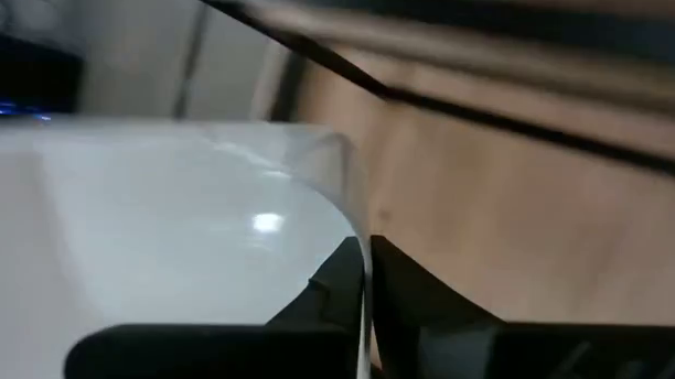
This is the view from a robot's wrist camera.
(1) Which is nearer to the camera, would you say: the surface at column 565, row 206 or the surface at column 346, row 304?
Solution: the surface at column 346, row 304
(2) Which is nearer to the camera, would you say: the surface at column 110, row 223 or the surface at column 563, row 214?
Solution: the surface at column 110, row 223
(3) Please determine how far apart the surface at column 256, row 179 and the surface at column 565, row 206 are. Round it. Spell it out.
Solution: nineteen centimetres
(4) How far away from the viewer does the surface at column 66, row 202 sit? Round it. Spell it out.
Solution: fifteen centimetres
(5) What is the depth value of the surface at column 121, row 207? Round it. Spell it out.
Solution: fifteen centimetres
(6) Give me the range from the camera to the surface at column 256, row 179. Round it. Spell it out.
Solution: fourteen centimetres
